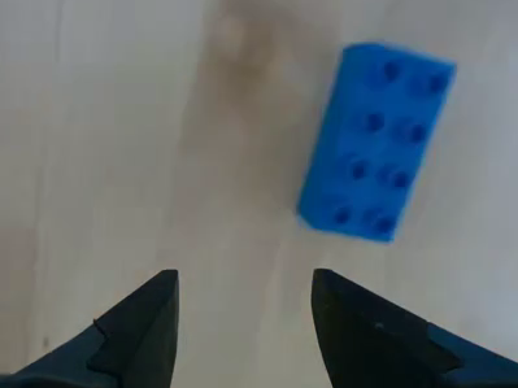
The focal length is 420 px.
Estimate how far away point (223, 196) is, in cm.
16.6
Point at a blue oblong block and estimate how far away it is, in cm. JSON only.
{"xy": [378, 143], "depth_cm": 14.4}
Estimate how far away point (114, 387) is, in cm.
5.6
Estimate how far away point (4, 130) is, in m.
0.148
